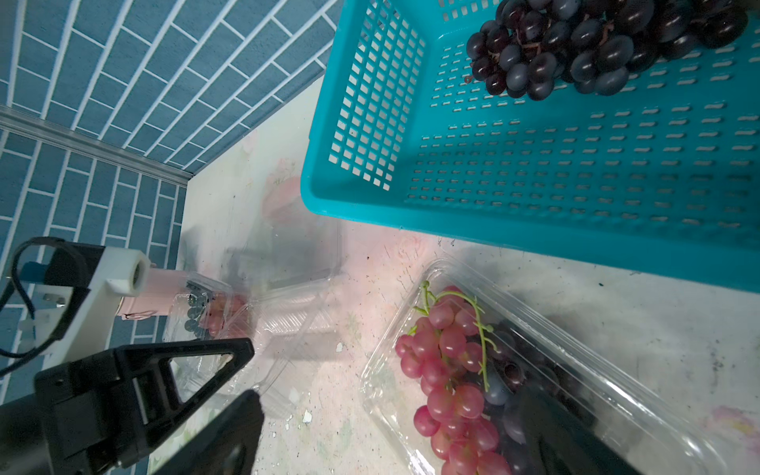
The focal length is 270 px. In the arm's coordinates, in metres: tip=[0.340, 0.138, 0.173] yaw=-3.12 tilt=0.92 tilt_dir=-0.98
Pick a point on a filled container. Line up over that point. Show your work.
Filled container: at (507, 372)
Where the gripper would land: (470, 365)
Error right in the picture ≈ 0.020 m
Error up in the picture ≈ -0.003 m
Picture right, in the arm's axes = (cos(yaw), sin(yaw)) = (cos(-3.12), sin(-3.12)) = (-1.000, -0.022)
Picture up, in the arm's axes = (-sin(yaw), cos(yaw)) = (0.022, -1.000)
Move = error right × picture right + error up × picture up = 0.020 × (-1.000, -0.022) + (-0.003) × (0.022, -1.000) = (-0.020, 0.003) m
Goal = tip + move = (0.340, 0.138) + (-0.020, 0.003) = (0.320, 0.141) m
Length of the move = √((-0.020)² + 0.003²) = 0.02022 m
Lined up to begin with (within 0.02 m)? 0.02022 ≥ 0.02, so no
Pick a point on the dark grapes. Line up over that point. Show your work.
Dark grapes: at (597, 49)
Where the gripper would land: (470, 365)
Error right in the picture ≈ 0.096 m
Error up in the picture ≈ 0.198 m
Picture right, in the arm's axes = (cos(yaw), sin(yaw)) = (cos(-3.12), sin(-3.12)) = (-1.000, -0.022)
Picture up, in the arm's axes = (-sin(yaw), cos(yaw)) = (0.022, -1.000)
Move = error right × picture right + error up × picture up = 0.096 × (-1.000, -0.022) + 0.198 × (0.022, -1.000) = (-0.092, -0.200) m
Goal = tip + move = (0.340, 0.138) + (-0.092, -0.200) = (0.248, -0.062) m
Length of the move = √((-0.092)² + (-0.200)²) = 0.220 m
Lined up to begin with (within 0.02 m)? 0.220 ≥ 0.02, so no
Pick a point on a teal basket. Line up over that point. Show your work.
Teal basket: at (534, 185)
Where the gripper would land: (470, 365)
Error right in the picture ≈ 0.046 m
Error up in the picture ≈ 0.131 m
Picture right, in the arm's axes = (cos(yaw), sin(yaw)) = (cos(-3.12), sin(-3.12)) = (-1.000, -0.022)
Picture up, in the arm's axes = (-sin(yaw), cos(yaw)) = (0.022, -1.000)
Move = error right × picture right + error up × picture up = 0.046 × (-1.000, -0.022) + 0.131 × (0.022, -1.000) = (-0.043, -0.132) m
Goal = tip + move = (0.340, 0.138) + (-0.043, -0.132) = (0.297, 0.006) m
Length of the move = √((-0.043)² + (-0.132)²) = 0.139 m
Lined up to begin with (within 0.02 m)? 0.139 ≥ 0.02, so no
